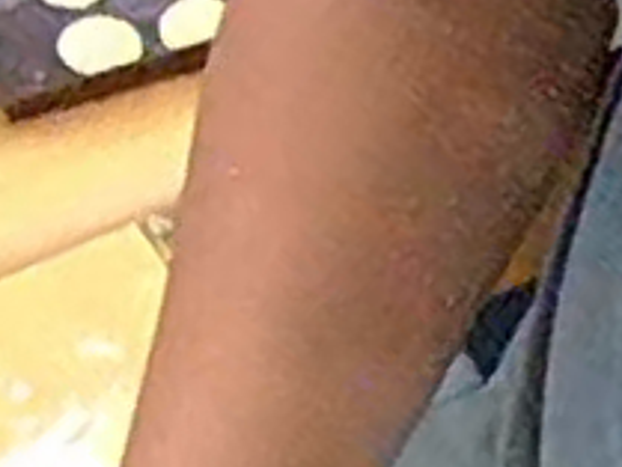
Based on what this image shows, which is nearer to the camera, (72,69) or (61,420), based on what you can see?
(61,420)

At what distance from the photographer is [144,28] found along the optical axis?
2.666ft

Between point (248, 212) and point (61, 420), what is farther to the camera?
point (61, 420)

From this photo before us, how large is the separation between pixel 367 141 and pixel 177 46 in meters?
0.416

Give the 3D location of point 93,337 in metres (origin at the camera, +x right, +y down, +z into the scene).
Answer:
(-0.089, 0.043, 0.690)

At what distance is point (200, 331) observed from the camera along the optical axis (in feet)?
1.397

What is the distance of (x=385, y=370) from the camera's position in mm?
424

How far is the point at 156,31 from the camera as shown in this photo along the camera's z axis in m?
0.813

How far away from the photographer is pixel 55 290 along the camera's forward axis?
2.356 ft

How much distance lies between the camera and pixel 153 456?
16.83 inches

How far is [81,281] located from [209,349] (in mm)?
307

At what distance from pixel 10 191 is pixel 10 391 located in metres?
0.112

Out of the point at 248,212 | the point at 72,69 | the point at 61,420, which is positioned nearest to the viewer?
the point at 248,212

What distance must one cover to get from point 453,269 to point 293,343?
44mm

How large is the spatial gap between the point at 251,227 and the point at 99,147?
366 mm

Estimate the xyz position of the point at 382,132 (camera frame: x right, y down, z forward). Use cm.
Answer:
(1.7, -2.4, 40.7)

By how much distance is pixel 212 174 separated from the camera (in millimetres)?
425

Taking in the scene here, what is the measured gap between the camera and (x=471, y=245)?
421 millimetres

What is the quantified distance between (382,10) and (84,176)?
0.383 metres

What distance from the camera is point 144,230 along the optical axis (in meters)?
0.736

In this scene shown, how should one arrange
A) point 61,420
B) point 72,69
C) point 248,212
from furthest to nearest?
point 72,69 > point 61,420 > point 248,212

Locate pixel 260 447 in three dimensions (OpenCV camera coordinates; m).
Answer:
(-0.013, 0.053, 0.419)
